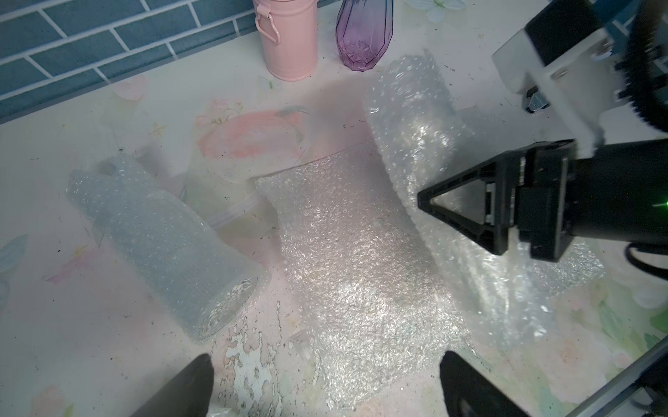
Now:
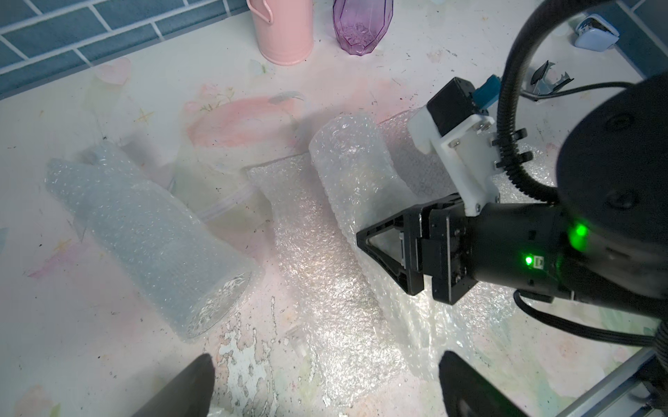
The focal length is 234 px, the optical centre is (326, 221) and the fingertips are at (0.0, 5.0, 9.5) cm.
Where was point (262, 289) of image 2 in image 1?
[268, 293]
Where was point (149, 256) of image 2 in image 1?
[163, 261]
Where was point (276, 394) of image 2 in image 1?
[281, 397]
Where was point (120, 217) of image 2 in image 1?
[137, 224]
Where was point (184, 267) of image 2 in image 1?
[195, 271]
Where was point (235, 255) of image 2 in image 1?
[243, 260]
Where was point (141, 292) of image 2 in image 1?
[154, 295]
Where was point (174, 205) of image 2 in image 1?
[186, 213]
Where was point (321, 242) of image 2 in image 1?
[324, 248]
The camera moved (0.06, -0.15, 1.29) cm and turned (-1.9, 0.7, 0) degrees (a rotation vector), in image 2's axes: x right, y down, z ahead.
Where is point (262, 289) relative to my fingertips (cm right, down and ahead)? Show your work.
In image 1: (268, 293)
Lens distortion: small
Corrected for the turn = (268, 293) rotated by (1.9, -0.7, 0) degrees = (266, 285)
Parallax in x = 266 - 262 = 4 px, too small to triangulate
Estimated depth ≈ 29.9 cm
Right of the camera ≈ -8.1 cm
Down from the camera ≈ 8.0 cm
From the fingertips = (right, down, depth) - fingertips = (-8.1, 8.0, 29.9) - (0.0, 5.0, 9.5) = (-8.1, 3.0, 20.4) cm
Between the fingers? no
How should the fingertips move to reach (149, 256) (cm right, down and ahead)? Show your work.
In image 1: (163, 261)
Lens distortion: small, but non-square pixels can throw off triangulation
Estimated depth ≈ 22.6 cm
Right of the camera ≈ -17.1 cm
Down from the camera ≈ 3.1 cm
From the fingertips = (right, down, depth) - fingertips = (-17.1, 3.1, 22.6) - (0.0, 5.0, 9.5) = (-17.1, -1.9, 13.1) cm
Between the fingers? no
